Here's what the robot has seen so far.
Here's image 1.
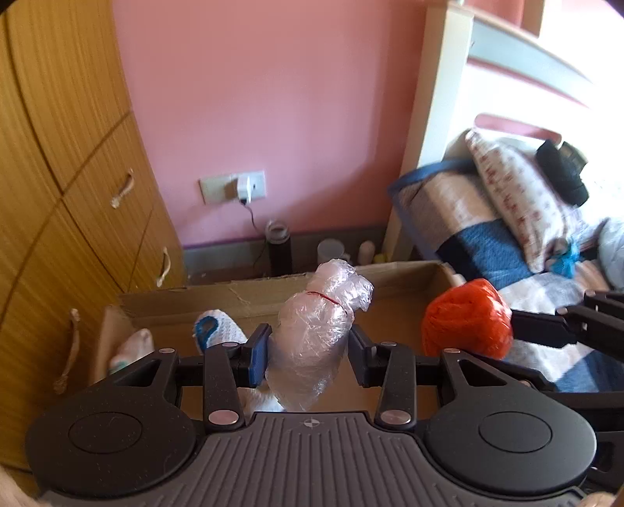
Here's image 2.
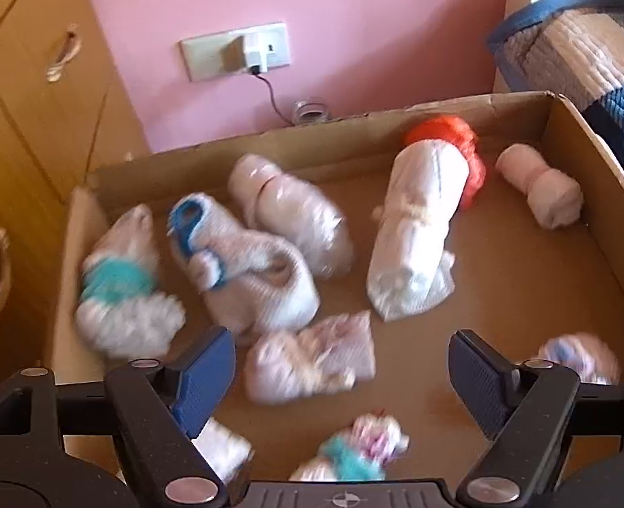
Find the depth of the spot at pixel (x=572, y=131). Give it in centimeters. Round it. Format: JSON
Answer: {"estimate_cm": 28}
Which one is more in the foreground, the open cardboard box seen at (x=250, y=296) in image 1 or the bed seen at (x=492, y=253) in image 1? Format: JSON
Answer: {"estimate": "open cardboard box"}
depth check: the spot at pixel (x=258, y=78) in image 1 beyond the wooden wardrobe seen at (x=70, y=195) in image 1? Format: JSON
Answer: {"estimate": true}
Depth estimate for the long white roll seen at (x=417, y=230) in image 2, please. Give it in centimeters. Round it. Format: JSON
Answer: {"estimate_cm": 25}
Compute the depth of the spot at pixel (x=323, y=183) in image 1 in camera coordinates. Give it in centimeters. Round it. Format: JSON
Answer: {"estimate_cm": 75}
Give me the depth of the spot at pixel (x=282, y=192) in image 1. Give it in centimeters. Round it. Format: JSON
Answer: {"estimate_cm": 76}
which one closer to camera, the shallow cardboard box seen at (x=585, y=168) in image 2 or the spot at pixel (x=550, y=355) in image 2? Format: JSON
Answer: {"estimate": "spot at pixel (x=550, y=355) in image 2"}
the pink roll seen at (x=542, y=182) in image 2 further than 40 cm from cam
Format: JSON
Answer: {"estimate": false}
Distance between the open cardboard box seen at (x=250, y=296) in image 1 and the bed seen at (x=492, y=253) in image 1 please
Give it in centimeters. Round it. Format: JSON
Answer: {"estimate_cm": 46}
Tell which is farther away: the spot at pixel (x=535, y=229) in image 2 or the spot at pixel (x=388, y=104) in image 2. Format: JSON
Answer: {"estimate": "spot at pixel (x=388, y=104) in image 2"}
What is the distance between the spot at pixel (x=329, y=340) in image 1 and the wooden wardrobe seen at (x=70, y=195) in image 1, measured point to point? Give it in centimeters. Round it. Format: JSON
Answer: {"estimate_cm": 40}
